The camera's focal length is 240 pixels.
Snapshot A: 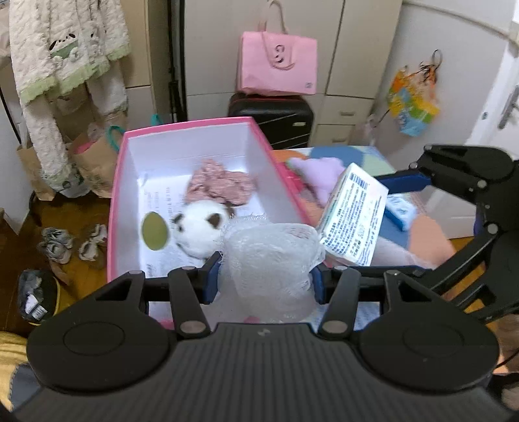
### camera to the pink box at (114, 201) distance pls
226 millimeters

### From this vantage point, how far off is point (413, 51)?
830 millimeters

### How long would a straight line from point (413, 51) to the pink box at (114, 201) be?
1295 millimeters

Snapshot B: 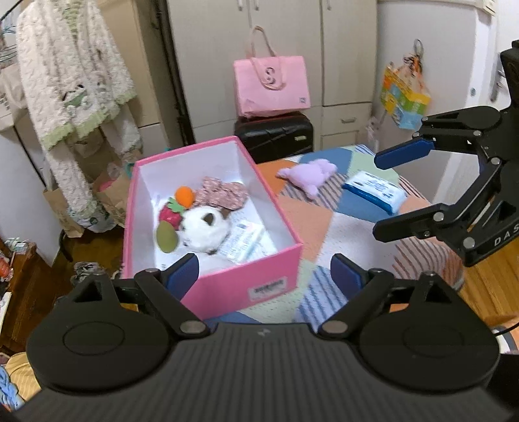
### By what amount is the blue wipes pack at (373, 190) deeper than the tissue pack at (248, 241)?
63 millimeters

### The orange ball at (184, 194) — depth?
440 millimeters

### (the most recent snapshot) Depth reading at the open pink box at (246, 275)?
248 millimeters

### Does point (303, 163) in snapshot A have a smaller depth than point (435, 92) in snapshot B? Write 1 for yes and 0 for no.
1

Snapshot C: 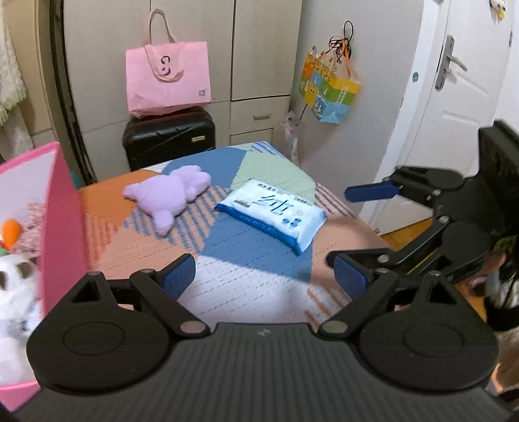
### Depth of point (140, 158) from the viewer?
776 millimeters

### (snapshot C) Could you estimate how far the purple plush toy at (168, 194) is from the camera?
278 millimeters

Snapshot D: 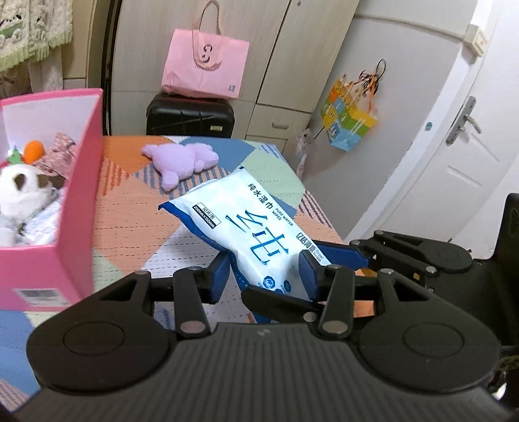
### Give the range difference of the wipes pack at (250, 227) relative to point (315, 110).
-1075 millimeters

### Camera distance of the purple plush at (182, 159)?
331 millimeters

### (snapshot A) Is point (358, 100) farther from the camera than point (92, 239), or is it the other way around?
point (358, 100)

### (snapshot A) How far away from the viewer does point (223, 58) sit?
880 millimeters

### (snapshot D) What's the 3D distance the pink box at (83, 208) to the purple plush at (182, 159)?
165 millimeters

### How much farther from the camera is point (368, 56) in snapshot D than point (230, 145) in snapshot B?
403 millimeters

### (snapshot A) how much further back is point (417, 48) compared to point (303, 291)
676 millimeters

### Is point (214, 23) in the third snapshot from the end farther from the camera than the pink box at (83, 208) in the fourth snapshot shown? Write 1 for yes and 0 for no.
1

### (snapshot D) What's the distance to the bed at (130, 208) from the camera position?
276 millimeters

